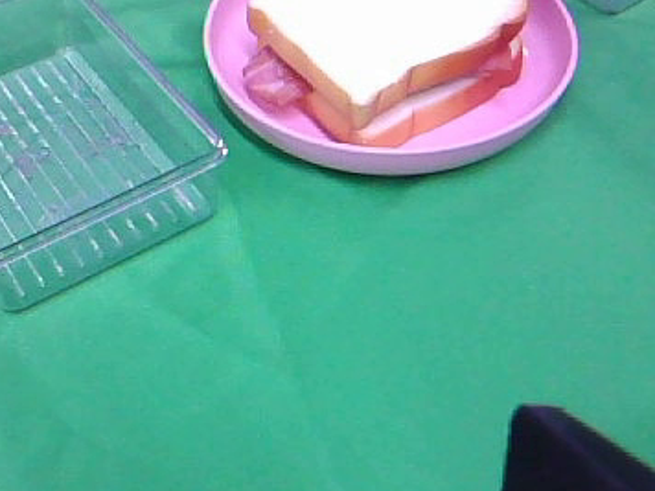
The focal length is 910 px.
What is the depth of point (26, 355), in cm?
42.7
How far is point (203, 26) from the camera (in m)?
0.585
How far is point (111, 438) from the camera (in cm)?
39.7
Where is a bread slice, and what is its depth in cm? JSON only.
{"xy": [390, 22], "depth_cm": 49.4}
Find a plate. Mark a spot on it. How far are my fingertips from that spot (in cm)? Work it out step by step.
Where the fingertips would meet: at (209, 474), depth ≈ 12.1 cm
Plate: at (497, 124), depth ≈ 50.4 cm
Forward = object depth − fingertip depth = 50.4 − 12.1 = 38.3 cm
Right of the fingertips ≈ 15.9 cm
Down from the fingertips ≈ -9.3 cm
Straight-line distance = √(forward² + right² + down²) = √(38.3² + 15.9² + (-9.3)²) = 42.5 cm
